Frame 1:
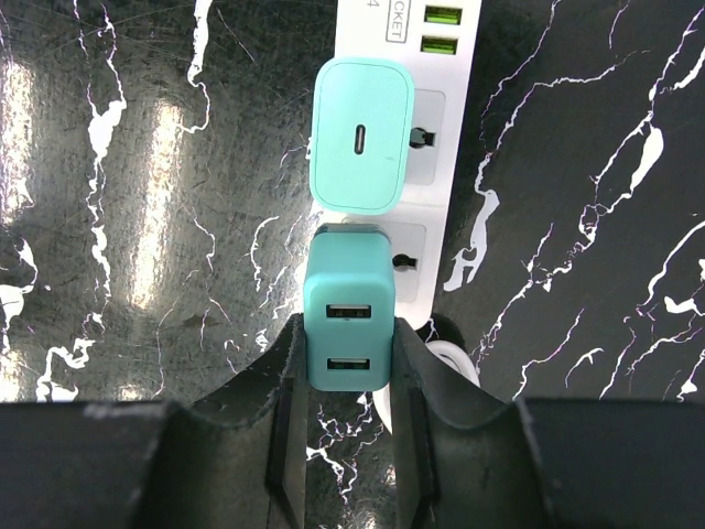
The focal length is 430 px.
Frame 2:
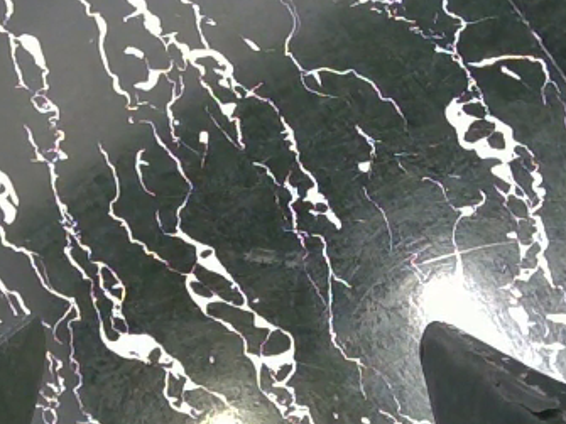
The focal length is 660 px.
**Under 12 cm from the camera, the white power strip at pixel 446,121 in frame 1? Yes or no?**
no

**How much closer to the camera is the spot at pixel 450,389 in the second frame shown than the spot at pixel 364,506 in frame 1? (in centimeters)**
13.2

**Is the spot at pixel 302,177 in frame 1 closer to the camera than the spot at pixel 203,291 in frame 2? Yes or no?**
yes

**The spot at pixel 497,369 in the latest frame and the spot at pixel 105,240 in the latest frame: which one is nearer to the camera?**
spot at pixel 497,369 in the latest frame

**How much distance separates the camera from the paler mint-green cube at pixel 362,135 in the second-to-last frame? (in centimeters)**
12.0

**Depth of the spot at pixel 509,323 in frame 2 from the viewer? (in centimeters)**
33.5

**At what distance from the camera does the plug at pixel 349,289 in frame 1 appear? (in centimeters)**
11.8

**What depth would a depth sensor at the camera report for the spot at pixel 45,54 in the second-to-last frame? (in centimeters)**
18.3

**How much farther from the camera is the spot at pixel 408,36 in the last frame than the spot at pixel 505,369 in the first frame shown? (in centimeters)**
14.2

